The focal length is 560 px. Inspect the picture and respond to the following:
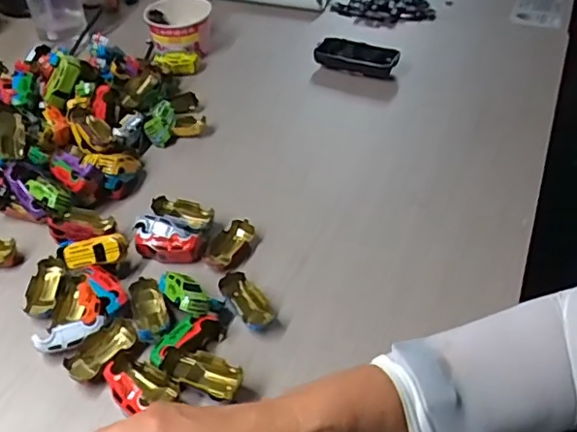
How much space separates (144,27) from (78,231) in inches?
17.05

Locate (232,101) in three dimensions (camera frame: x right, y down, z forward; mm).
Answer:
(-75, -150, 741)

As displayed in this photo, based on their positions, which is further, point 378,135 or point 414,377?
point 378,135

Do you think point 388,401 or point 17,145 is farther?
point 17,145

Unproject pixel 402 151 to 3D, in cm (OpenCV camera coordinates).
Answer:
(13.9, -7.9, 72.9)

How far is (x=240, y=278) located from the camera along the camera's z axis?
0.521 m

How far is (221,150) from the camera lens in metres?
0.684

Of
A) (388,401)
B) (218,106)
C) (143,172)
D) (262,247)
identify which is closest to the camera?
(388,401)

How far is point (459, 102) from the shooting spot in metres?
0.749

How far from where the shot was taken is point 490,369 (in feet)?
1.245

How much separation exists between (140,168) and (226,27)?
34.0 centimetres

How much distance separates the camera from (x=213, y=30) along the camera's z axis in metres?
0.903

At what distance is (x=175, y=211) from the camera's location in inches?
23.01

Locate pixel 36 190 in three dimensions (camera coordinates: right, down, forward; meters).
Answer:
(-0.263, -0.027, 0.562)

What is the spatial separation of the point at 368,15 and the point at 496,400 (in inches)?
24.96

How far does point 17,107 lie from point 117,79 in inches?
5.62

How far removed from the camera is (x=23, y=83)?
66.6cm

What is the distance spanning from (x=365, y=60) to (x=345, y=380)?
506mm

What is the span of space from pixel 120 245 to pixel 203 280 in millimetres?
86

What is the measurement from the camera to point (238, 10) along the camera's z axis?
0.911 m

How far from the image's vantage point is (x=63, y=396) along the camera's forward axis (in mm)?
437

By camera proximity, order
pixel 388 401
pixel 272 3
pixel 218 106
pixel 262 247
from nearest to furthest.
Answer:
1. pixel 388 401
2. pixel 262 247
3. pixel 218 106
4. pixel 272 3
